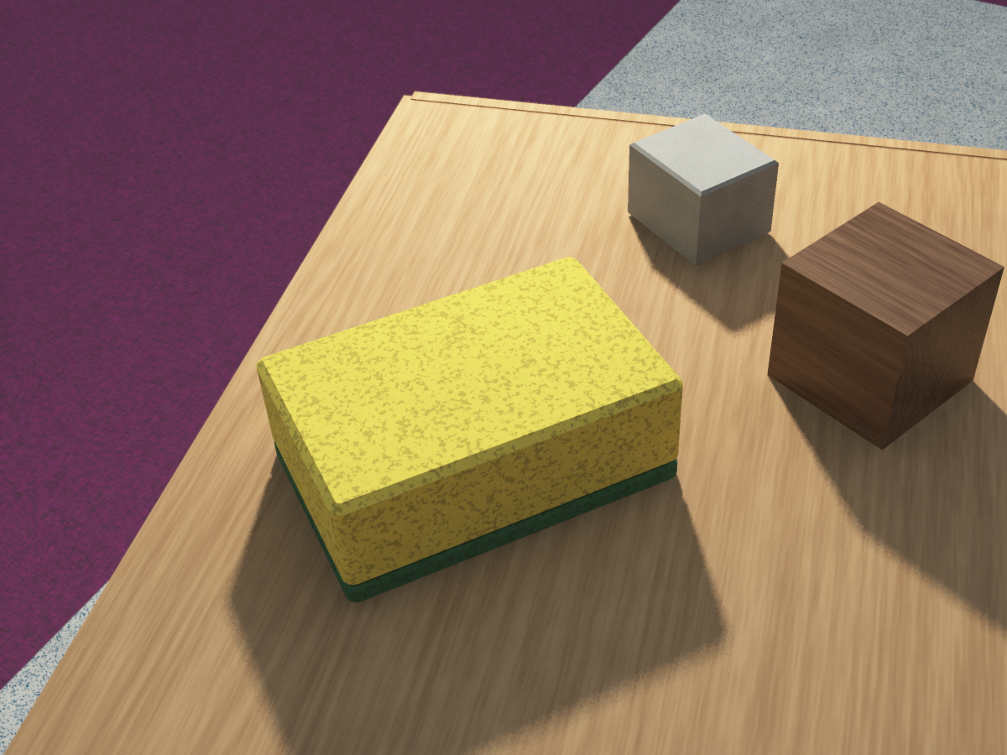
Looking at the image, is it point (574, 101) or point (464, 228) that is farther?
point (574, 101)

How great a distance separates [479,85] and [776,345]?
8.578 feet

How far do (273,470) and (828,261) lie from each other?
0.162 metres

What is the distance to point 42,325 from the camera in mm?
2341

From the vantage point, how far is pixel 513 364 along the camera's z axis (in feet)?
1.094

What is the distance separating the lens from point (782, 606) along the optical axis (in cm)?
31.8

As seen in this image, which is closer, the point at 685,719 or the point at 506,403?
the point at 685,719

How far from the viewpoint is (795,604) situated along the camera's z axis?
318 mm

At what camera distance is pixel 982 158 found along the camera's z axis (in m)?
0.456

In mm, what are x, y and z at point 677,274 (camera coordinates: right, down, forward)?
(56, -33, 415)

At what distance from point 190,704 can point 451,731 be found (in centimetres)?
6.3

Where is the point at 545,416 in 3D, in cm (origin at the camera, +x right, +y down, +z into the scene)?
(1.0, 1.0, 31.9)

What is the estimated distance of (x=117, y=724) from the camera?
0.301 m

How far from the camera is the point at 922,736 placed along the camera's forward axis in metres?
0.290

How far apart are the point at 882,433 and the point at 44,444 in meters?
1.963

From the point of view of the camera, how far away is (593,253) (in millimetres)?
425

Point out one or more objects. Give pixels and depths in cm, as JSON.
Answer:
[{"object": "sponge", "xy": [469, 424], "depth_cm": 31.8}]

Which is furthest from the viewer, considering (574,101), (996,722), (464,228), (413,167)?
(574,101)
